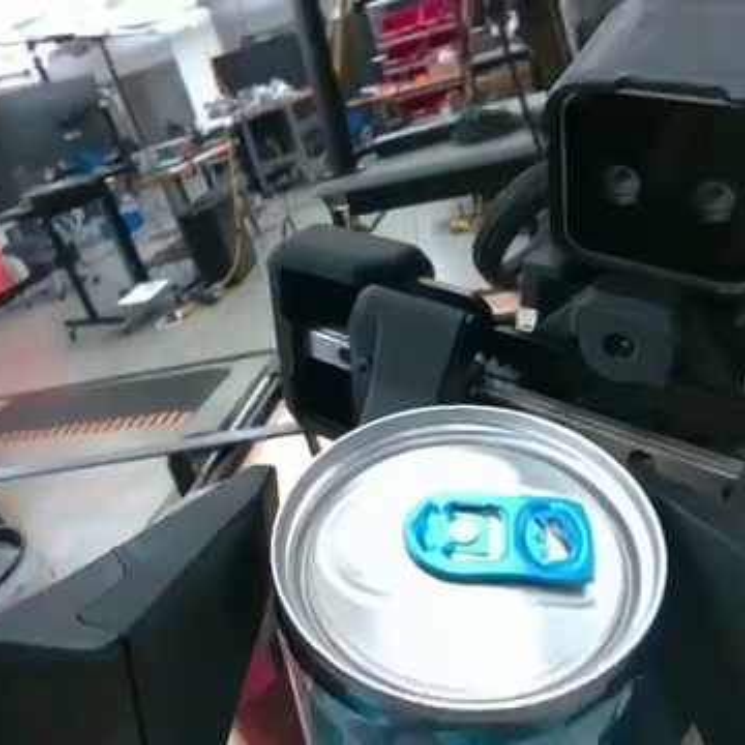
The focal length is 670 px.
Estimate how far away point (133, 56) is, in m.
4.935
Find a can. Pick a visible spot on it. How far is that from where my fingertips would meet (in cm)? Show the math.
Where the fingertips would meet: pixel (451, 496), depth ≈ 11.0 cm
Can: pixel (472, 551), depth ≈ 8.6 cm
Forward = object depth − fingertip depth = 8.6 − 11.0 = -2.4 cm
Right of the fingertips ≈ 0.1 cm
Down from the fingertips ≈ 0.3 cm
Straight-line distance = √(forward² + right² + down²) = √((-2.4)² + 0.1² + 0.3²) = 2.4 cm
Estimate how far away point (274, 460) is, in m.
0.654
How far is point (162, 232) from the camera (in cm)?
497.6
